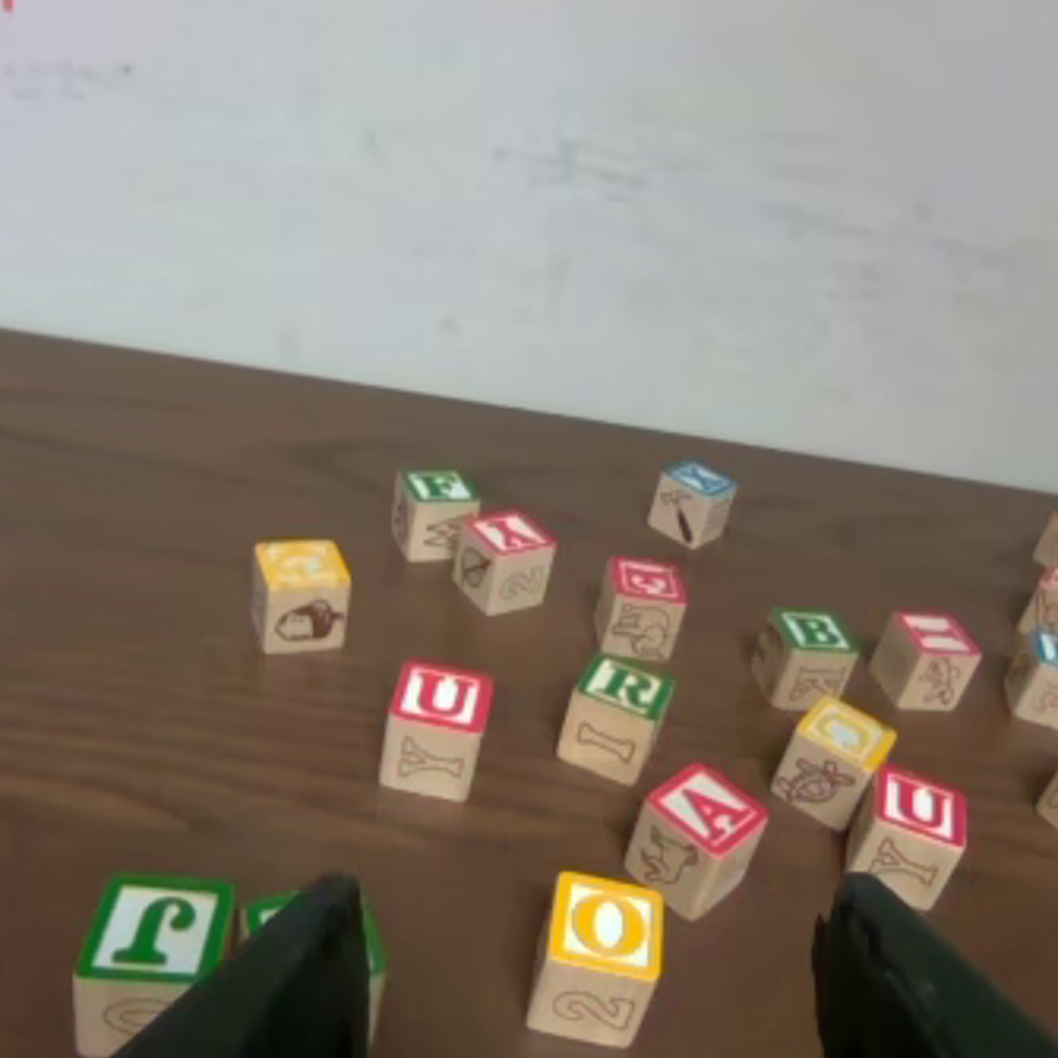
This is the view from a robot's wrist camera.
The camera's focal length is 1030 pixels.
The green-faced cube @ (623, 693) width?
3.2 cm
